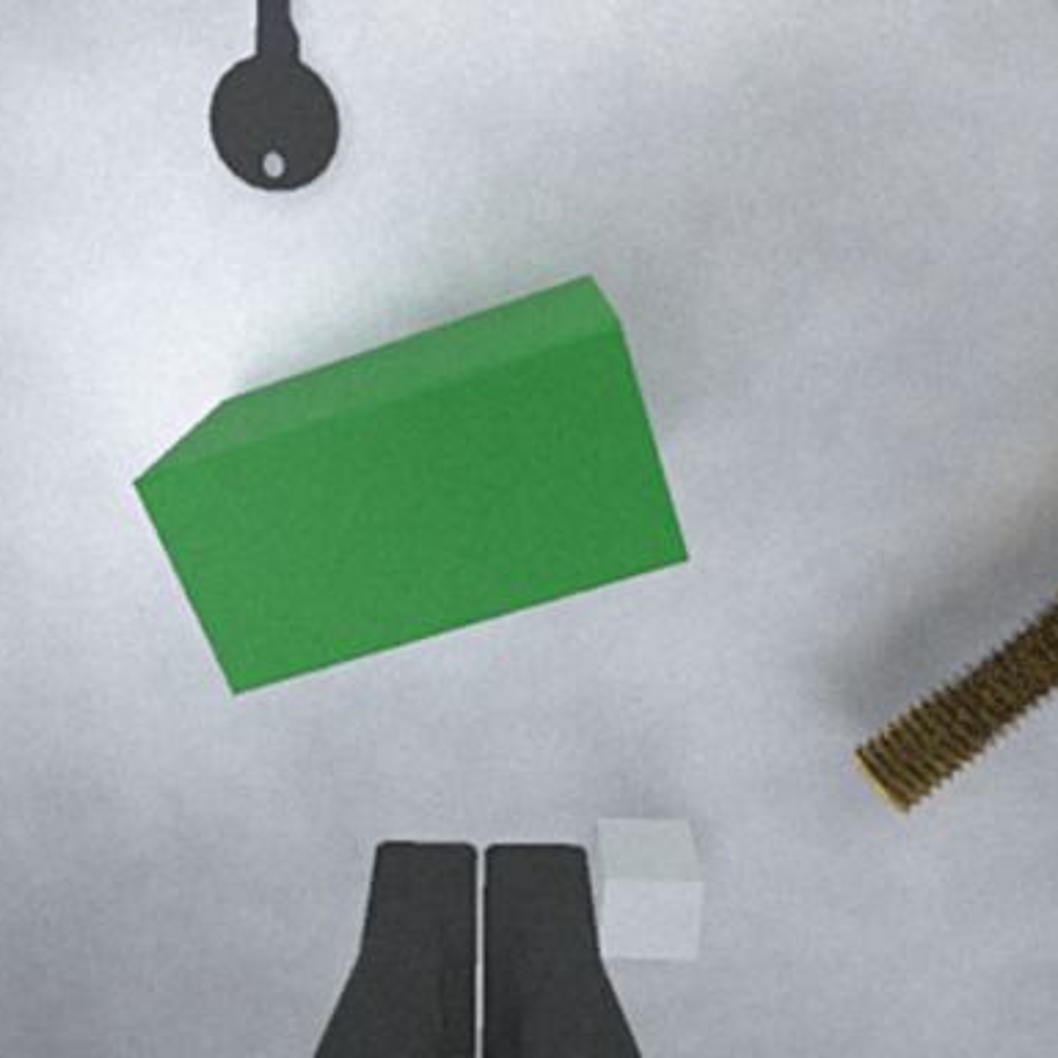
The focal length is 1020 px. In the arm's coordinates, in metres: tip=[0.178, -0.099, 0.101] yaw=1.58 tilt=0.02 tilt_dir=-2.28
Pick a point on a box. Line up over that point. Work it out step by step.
Box: at (417, 489)
Where the gripper would land: (491, 546)
Error right in the image ~ -0.010 m
Error up in the image ~ 0.008 m
Image right, in the arm's axes = (cos(yaw), sin(yaw)) = (cos(1.58), sin(1.58)) = (-0.009, 1.000)
Image up, in the arm's axes = (-sin(yaw), cos(yaw)) = (-1.000, -0.009)
Move = error right * image right + error up * image up = -0.010 * (-0.009, 1.000) + 0.008 * (-1.000, -0.009) = (-0.008, -0.010) m
New position = tip + move = (0.178, -0.099) + (-0.008, -0.010) = (0.170, -0.109) m
Length of the move = sqrt((-0.008)**2 + (-0.010)**2) = 0.013 m
Lined up before moving (within 0.02 m)? 0.013 < 0.02, so yes
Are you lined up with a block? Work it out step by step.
Block: at (646, 888)
Where the gripper would land: (491, 546)
Error right in the image ~ 0.032 m
Error up in the image ~ -0.086 m
Image right, in the arm's axes = (cos(yaw), sin(yaw)) = (cos(1.58), sin(1.58)) = (-0.009, 1.000)
Image up, in the arm's axes = (-sin(yaw), cos(yaw)) = (-1.000, -0.009)
Move = error right * image right + error up * image up = 0.032 * (-0.009, 1.000) + (-0.086) * (-1.000, -0.009) = (0.086, 0.033) m
New position = tip + move = (0.178, -0.099) + (0.086, 0.033) = (0.264, -0.066) m
Length of the move = sqrt(0.086**2 + 0.033**2) = 0.092 m
Lined up (within 0.02 m)? 0.092 >= 0.02, so no
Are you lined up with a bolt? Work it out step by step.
Bolt: at (1026, 668)
Where the gripper would land: (491, 546)
Error right in the image ~ 0.098 m
Error up in the image ~ -0.035 m
Image right, in the arm's axes = (cos(yaw), sin(yaw)) = (cos(1.58), sin(1.58)) = (-0.009, 1.000)
Image up, in the arm's axes = (-sin(yaw), cos(yaw)) = (-1.000, -0.009)
Move = error right * image right + error up * image up = 0.098 * (-0.009, 1.000) + (-0.035) * (-1.000, -0.009) = (0.034, 0.098) m
New position = tip + move = (0.178, -0.099) + (0.034, 0.098) = (0.212, -0.001) m
Length of the move = sqrt(0.034**2 + 0.098**2) = 0.104 m
Lined up (within 0.02 m)? 0.104 >= 0.02, so no
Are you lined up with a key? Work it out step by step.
Key: at (274, 108)
Where the gripper would land: (491, 546)
Error right in the image ~ -0.037 m
Error up in the image ~ 0.058 m
Image right, in the arm's axes = (cos(yaw), sin(yaw)) = (cos(1.58), sin(1.58)) = (-0.009, 1.000)
Image up, in the arm's axes = (-sin(yaw), cos(yaw)) = (-1.000, -0.009)
Move = error right * image right + error up * image up = -0.037 * (-0.009, 1.000) + 0.058 * (-1.000, -0.009) = (-0.058, -0.038) m
New position = tip + move = (0.178, -0.099) + (-0.058, -0.038) = (0.120, -0.137) m
Length of the move = sqrt((-0.058)**2 + (-0.038)**2) = 0.069 m
Lined up (within 0.02 m)? 0.069 >= 0.02, so no
